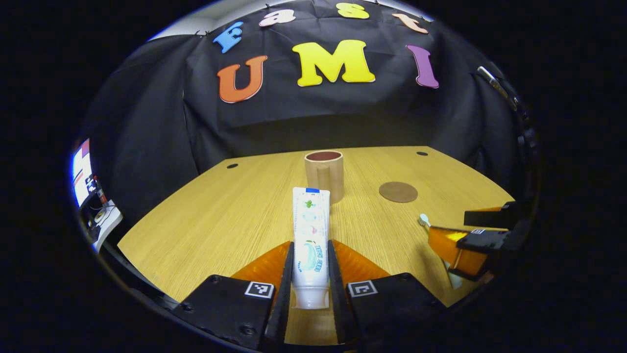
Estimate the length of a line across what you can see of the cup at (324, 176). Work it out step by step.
True size ≈ 6.6 cm
Edges: (306, 177), (343, 176)
Size in pixels = √((343 − 306)² + (177 − 176)²) = 37 px
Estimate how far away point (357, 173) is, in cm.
39.4
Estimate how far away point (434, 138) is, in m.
0.598
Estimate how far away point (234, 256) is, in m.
0.180
